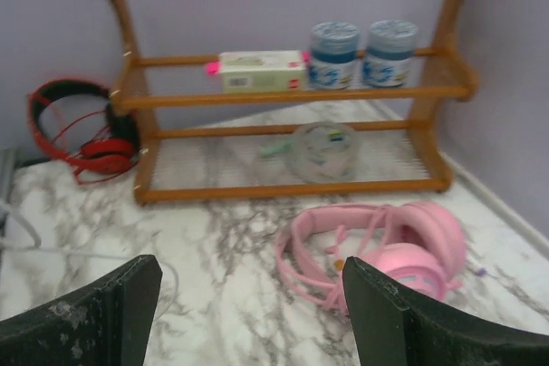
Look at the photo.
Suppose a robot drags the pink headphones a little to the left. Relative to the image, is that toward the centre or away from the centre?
Toward the centre.
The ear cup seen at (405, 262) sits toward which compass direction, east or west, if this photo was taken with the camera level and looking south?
West.
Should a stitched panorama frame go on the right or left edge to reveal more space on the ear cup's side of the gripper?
Right.
